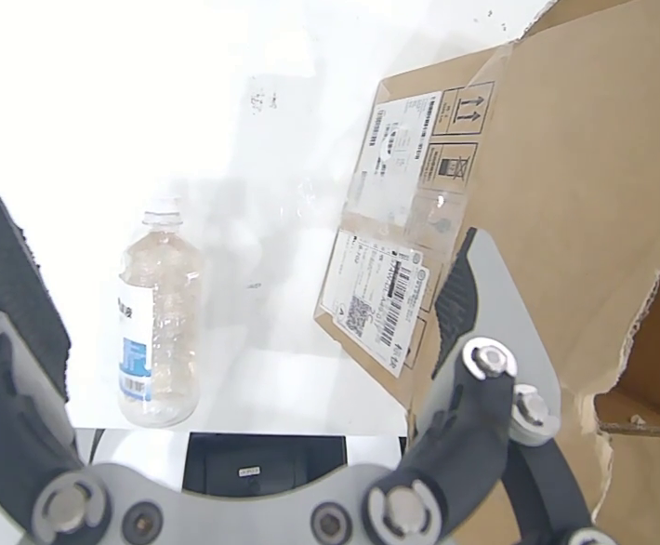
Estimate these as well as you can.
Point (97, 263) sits 347 mm from the camera.
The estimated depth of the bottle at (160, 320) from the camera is 327 mm.
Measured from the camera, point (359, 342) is 346 mm away.
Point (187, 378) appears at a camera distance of 358 mm.
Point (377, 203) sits 359 mm from the camera.
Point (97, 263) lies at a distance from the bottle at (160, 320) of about 82 mm.
